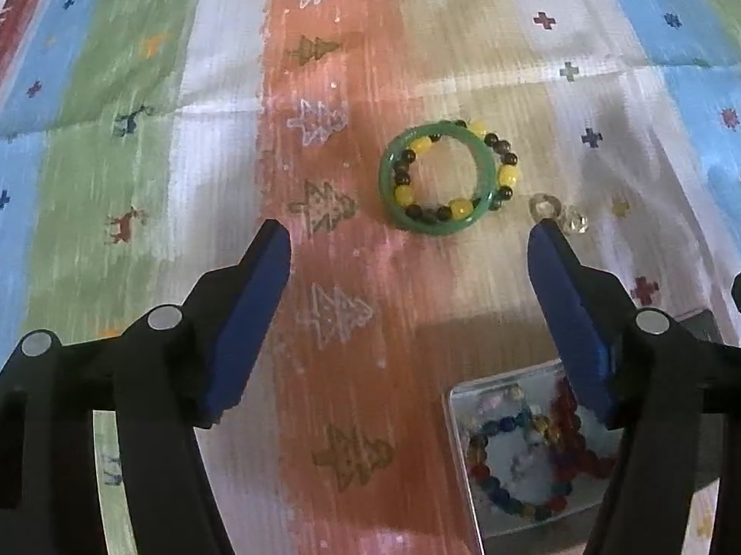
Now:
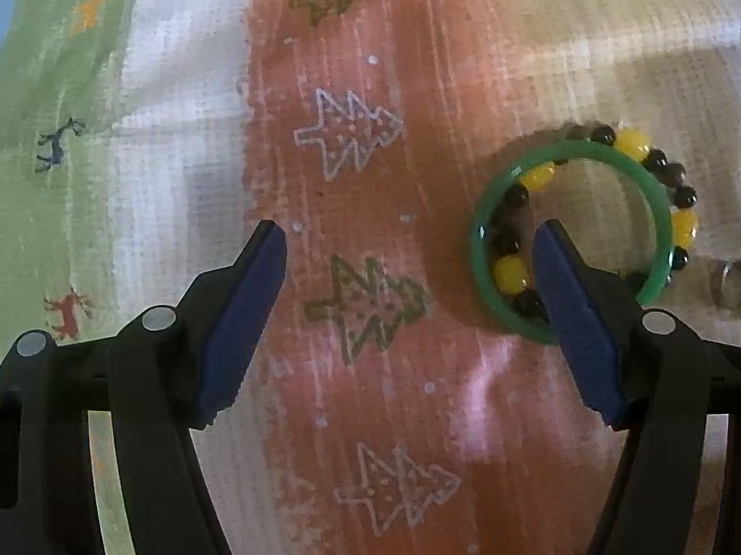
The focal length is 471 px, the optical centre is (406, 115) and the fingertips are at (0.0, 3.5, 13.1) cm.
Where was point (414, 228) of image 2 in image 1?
[351, 170]
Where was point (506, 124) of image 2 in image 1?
[405, 120]
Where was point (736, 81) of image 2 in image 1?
[552, 99]
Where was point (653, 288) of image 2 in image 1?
[482, 208]
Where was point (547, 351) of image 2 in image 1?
[426, 240]
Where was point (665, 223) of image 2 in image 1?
[495, 172]
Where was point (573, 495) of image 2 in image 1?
[448, 335]
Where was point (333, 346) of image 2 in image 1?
[303, 226]
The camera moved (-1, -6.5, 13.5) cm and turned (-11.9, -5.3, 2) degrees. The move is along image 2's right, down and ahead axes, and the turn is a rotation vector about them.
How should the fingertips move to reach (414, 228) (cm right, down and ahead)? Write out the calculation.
Match in image 1: (351, 170)
Lens distortion: small
Corrected for the turn = (351, 170) rotated by (11.9, 5.3, -2) degrees = (395, 73)
Parallax in y = 73 − 228 = -155 px
Pixels from centre = 73 − 115 = -42 px
Depth = (focal length × move down − pixels from centre × move ahead) ÷ parallax = (471 × (-6.5) − (-42) × 13.5) ÷ (-155) = (-3061.5 − (-567)) ÷ (-155) = -2494.5 ÷ (-155) = 16.1 cm
Right of the camera = (x − centre x) × depth ÷ focal length = (414 − 406) × 16.1 ÷ 471 = 0.3 cm
Down from the camera = (y − centre y) × depth ÷ focal length = (228 − 115) × 16.1 ÷ 471 = 3.9 cm
From the fingertips = (right, down, depth) − fingertips = (0.3, 3.9, 16.1) − (0.0, 3.5, 13.1) = (0.3, 0.4, 3.0) cm
Between the fingers? no
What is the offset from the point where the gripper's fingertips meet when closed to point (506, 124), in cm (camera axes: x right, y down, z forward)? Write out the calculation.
Match in image 1: (405, 120)
Lens distortion: small
Corrected for the turn = (405, 120) rotated by (11.9, 5.3, -2) degrees = (448, 20)
Parallax in y = 20 − 124 = -104 px
Pixels from centre = 20 − 115 = -95 px
Depth = (focal length × move down − pixels from centre × move ahead) ÷ parallax = (471 × (-6.5) − (-95) × 13.5) ÷ (-104) = (-3061.5 − (-1282.5)) ÷ (-104) = -1779 ÷ (-104) = 17.1 cm
Right of the camera = (x − centre x) × depth ÷ focal length = (506 − 406) × 17.1 ÷ 471 = 3.6 cm
Down from the camera = (y − centre y) × depth ÷ focal length = (124 − 115) × 17.1 ÷ 471 = 0.3 cm
From the fingertips = (right, down, depth) − fingertips = (3.6, 0.3, 17.1) − (0.0, 3.5, 13.1) = (3.6, -3.2, 4.0) cm
Between the fingers? no
